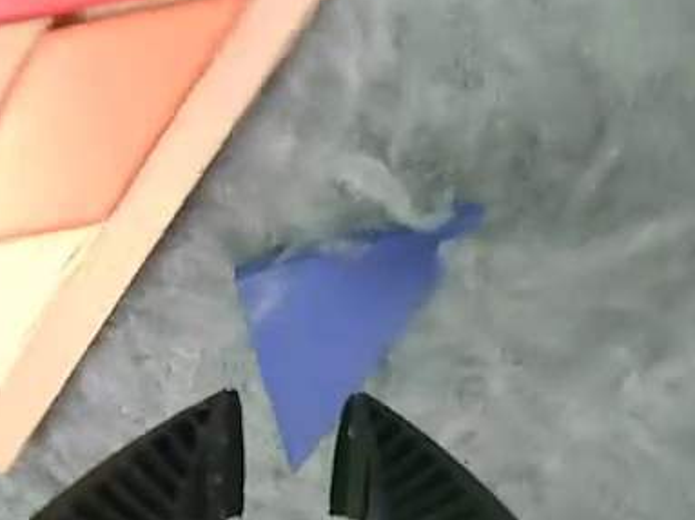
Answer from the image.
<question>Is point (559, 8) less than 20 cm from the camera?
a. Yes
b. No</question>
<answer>a</answer>
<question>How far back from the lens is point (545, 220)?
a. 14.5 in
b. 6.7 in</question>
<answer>b</answer>
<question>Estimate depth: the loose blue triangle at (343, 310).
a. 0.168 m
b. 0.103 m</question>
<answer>a</answer>
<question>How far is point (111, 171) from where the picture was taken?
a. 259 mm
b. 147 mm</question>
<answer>b</answer>
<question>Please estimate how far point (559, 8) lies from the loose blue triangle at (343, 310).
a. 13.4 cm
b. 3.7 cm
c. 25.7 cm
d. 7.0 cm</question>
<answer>d</answer>
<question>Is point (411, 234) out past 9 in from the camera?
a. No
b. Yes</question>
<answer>a</answer>
